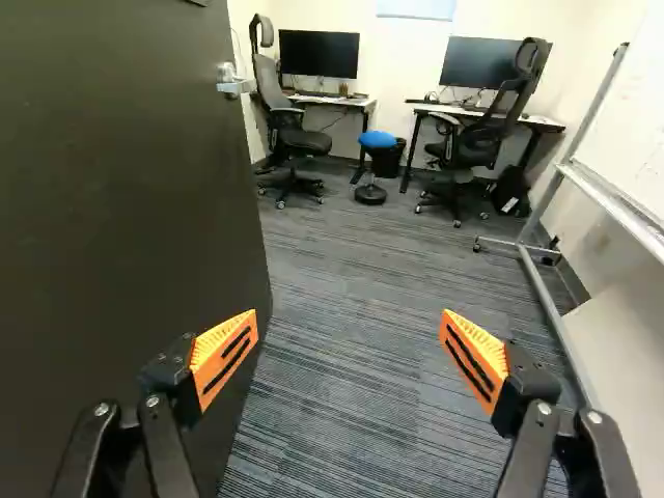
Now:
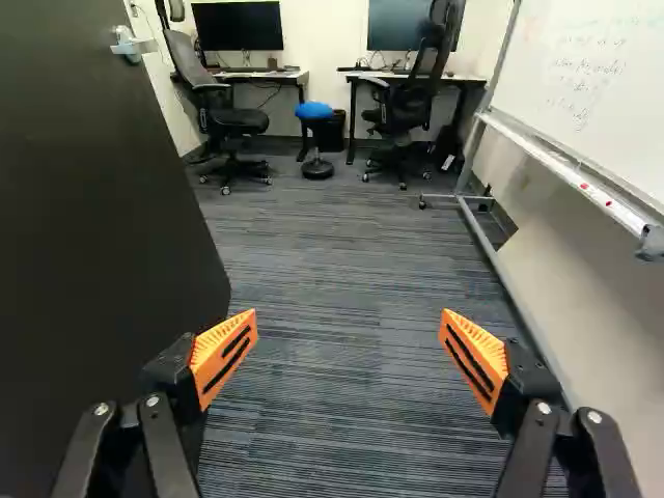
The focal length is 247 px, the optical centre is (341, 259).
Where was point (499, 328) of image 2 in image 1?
hidden
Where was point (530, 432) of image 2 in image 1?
on the gripper
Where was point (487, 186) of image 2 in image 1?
[553, 238]
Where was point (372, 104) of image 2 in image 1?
[437, 137]
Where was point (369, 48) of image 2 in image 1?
[441, 83]
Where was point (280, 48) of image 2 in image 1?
[353, 76]
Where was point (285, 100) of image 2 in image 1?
[350, 124]
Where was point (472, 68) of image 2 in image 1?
[549, 112]
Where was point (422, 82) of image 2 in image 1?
[496, 122]
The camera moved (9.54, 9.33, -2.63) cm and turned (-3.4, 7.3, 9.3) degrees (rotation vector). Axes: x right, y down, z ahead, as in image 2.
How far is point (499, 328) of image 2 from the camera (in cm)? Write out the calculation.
Same point in image 1: hidden, so can't triangulate
Depth ≈ 116.3 cm
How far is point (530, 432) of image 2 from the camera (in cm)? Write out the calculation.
Same point in image 1: it moves with the camera, so can't triangulate
Depth ≈ 9.2 cm
